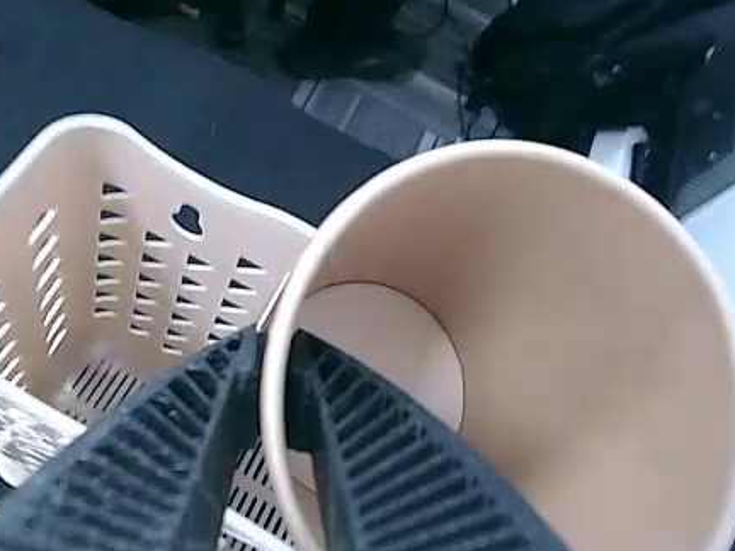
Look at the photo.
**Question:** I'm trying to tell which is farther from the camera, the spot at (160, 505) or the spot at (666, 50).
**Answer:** The spot at (666, 50)

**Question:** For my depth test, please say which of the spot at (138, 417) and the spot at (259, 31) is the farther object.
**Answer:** The spot at (259, 31)

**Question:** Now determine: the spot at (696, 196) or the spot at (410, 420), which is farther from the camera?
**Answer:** The spot at (696, 196)

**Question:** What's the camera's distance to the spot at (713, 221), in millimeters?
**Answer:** 855 mm

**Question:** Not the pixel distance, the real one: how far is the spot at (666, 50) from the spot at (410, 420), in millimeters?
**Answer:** 832 mm

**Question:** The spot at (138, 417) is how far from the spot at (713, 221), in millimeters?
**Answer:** 855 mm

